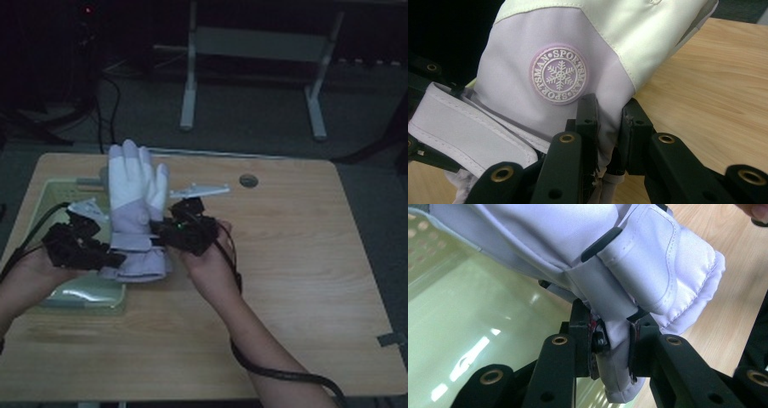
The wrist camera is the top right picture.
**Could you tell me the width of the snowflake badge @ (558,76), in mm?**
Somewhere near 27 mm.

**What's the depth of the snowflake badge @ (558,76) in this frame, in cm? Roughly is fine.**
About 9 cm.

